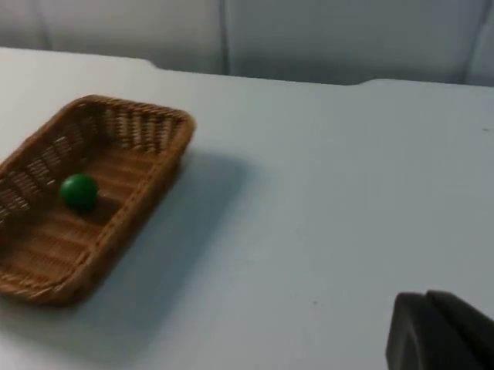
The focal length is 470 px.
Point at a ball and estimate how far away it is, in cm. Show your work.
Position in the image: (79, 190)
Endpoints: (71, 208), (87, 175)
Apparent span = √((87 − 71)² + (208 − 175)²) = 37 px
Actual span ≈ 4.4 cm
Distance from the camera = focal length × actual span / apparent span = 470 × 4.4 / 37 = 55.9 cm
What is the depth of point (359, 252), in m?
0.517
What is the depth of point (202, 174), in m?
0.632
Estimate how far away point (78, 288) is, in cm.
47.8
